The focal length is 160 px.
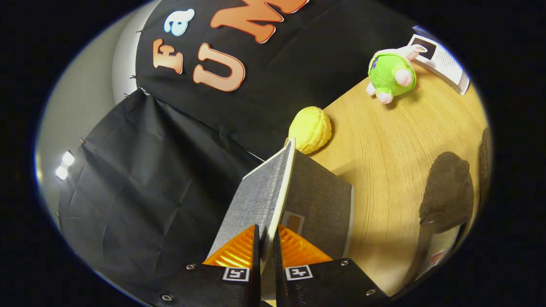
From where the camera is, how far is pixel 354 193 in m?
0.284

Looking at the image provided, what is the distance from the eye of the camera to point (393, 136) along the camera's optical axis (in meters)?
0.262

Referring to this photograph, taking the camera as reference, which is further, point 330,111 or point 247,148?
point 247,148

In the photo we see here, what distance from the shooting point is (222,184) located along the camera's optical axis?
0.914 meters

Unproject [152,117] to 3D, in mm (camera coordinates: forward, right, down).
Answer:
(908, -908, -332)

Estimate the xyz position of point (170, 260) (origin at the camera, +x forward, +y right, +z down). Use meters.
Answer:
(0.522, -0.566, 0.678)

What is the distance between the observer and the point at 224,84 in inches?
29.73

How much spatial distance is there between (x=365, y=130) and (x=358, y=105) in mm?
139

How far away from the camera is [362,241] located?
192mm

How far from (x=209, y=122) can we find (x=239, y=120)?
27.0cm

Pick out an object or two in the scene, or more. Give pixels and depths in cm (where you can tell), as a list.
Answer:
- storage box [324, 199]: 21.5 cm
- yellow ridged ball toy [310, 128]: 43.5 cm
- printed paper sheet [441, 59]
- wooden table [384, 145]: 27.7 cm
- green plush toy [390, 73]
- dark brown shoe [448, 188]

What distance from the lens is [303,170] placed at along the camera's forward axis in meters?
0.212

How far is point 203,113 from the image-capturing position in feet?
3.278

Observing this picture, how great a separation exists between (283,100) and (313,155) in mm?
385

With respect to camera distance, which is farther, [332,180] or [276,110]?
[276,110]

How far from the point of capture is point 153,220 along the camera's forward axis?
61.6cm

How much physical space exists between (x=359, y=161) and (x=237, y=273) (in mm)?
348

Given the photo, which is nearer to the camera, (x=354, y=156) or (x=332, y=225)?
(x=332, y=225)
